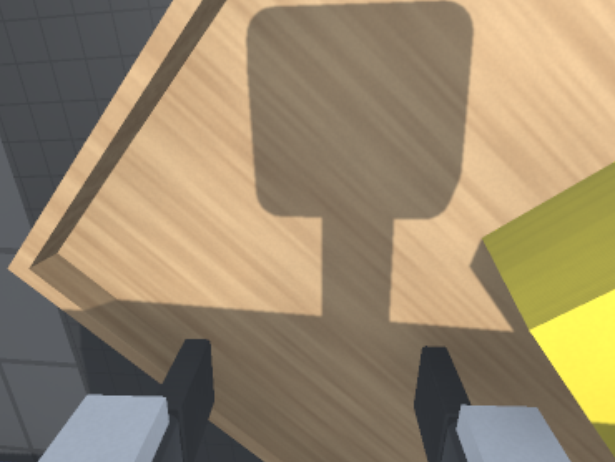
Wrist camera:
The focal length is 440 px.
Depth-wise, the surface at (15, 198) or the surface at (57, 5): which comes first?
the surface at (57, 5)

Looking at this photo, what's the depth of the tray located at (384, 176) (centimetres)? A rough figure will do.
~10cm

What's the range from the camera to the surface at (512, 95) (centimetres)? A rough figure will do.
~9cm

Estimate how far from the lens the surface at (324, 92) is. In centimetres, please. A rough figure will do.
~9cm

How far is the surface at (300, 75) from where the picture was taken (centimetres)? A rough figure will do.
~9cm

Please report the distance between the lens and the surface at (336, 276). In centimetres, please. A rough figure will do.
~11cm

